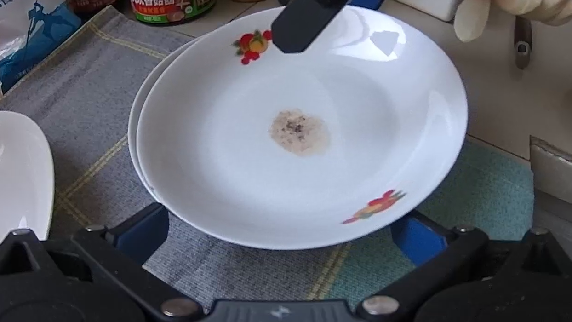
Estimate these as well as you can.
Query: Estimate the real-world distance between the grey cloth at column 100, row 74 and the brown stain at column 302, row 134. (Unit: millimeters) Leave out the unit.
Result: 189
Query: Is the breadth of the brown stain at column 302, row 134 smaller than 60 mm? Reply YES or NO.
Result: YES
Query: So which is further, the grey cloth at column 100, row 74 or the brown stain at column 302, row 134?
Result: grey cloth
